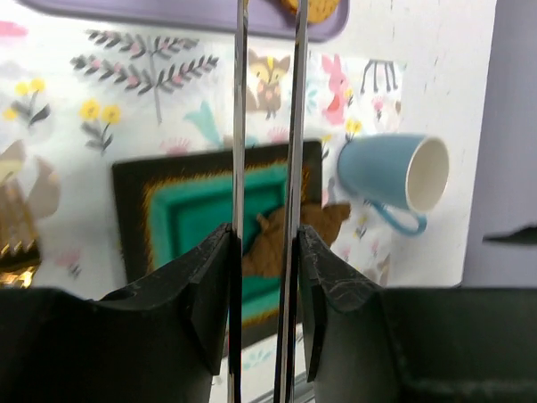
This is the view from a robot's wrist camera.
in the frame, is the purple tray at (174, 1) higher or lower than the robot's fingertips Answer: higher
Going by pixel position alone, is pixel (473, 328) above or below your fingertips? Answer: below
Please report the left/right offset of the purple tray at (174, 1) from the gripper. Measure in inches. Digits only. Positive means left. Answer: 3
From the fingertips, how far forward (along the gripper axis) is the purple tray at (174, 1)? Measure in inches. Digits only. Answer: 8
